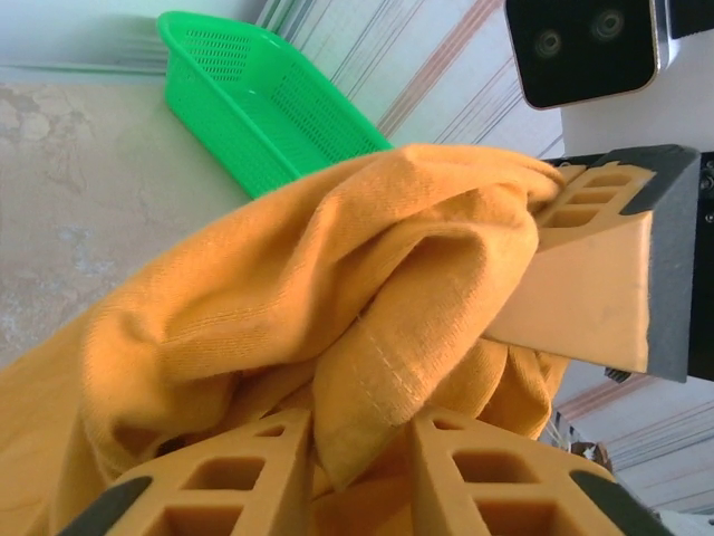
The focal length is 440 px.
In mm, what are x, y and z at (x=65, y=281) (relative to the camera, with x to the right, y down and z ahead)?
(-235, 14, 353)

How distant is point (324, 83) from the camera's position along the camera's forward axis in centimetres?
68.6

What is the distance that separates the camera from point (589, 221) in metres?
0.094

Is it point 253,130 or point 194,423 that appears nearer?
point 194,423

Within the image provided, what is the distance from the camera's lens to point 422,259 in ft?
0.264

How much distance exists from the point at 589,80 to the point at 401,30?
565 millimetres

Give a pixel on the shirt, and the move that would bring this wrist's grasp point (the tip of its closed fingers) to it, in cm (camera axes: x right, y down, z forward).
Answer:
[391, 369], offset (0.6, -1.6, -1.8)

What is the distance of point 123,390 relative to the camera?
7.8 cm

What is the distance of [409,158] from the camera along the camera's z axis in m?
0.079

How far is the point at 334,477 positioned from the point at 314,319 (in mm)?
30

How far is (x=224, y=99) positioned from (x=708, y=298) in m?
0.476

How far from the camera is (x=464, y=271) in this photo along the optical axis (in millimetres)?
75

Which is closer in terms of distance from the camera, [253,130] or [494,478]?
[494,478]

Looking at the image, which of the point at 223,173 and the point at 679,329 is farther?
the point at 223,173

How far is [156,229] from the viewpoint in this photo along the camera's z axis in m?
0.441

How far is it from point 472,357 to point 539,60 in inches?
4.19

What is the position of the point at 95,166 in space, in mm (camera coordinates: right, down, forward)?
(-264, -101, 442)

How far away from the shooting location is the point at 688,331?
0.365 feet
